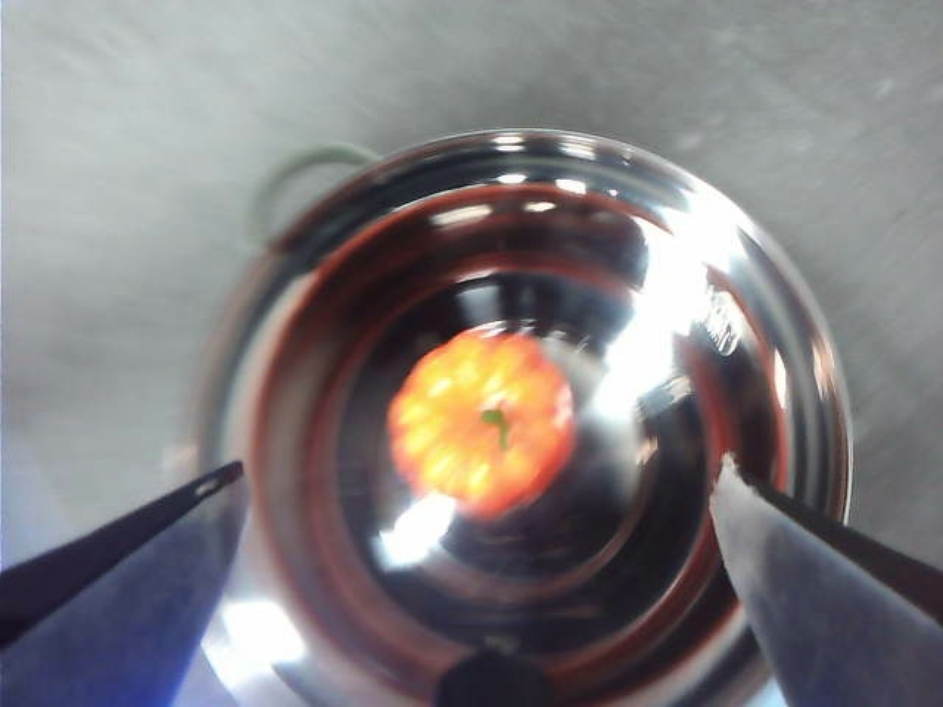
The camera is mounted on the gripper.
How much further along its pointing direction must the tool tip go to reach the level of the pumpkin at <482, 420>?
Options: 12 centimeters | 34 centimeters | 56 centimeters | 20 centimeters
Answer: 12 centimeters
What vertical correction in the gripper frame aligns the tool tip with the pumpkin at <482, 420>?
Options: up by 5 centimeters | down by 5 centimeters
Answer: down by 5 centimeters
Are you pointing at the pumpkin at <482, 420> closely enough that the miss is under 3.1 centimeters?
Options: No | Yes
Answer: No
